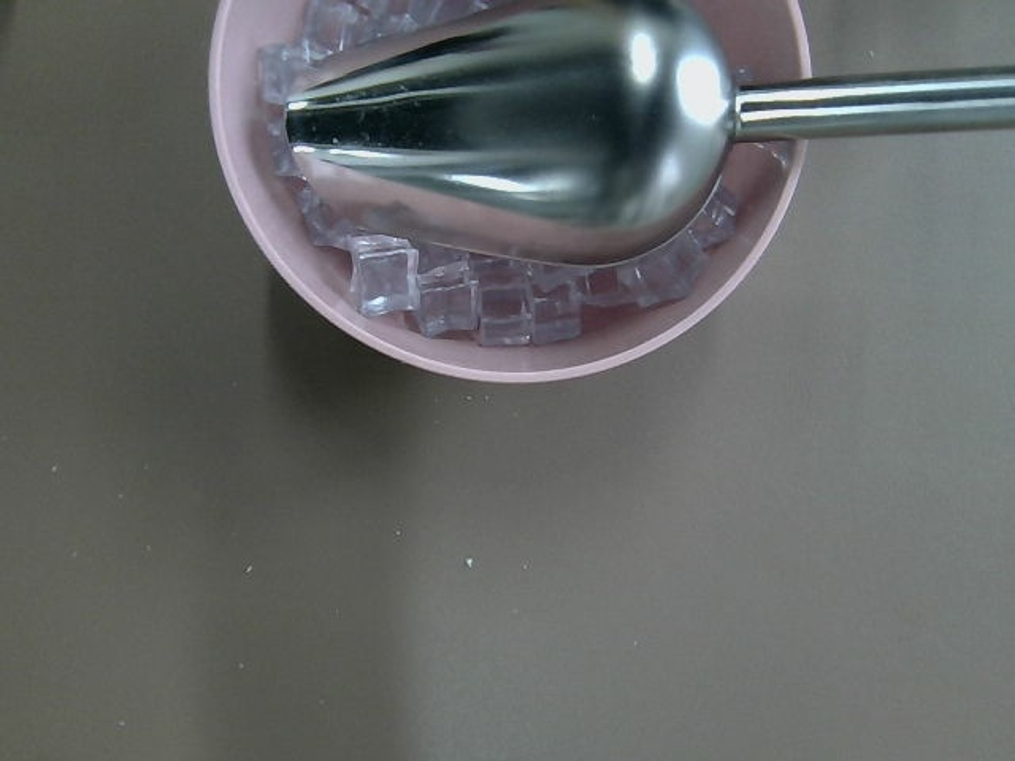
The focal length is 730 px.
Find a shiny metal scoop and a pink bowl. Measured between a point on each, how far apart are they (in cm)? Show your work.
Shiny metal scoop: at (541, 130), depth ≈ 23.4 cm
Pink bowl: at (763, 35), depth ≈ 26.0 cm
Offset in the image plane ≈ 9.1 cm
Depth offset = 26.0 - 23.4 = 2.6 cm
Total distance = sqrt(offset in the image plane^2 + depth offset^2) = sqrt(9.1^2 + 2.6^2) = 9.5 cm
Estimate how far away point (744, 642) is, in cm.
33.9
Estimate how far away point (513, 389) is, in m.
0.338
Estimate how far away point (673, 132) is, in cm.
22.9
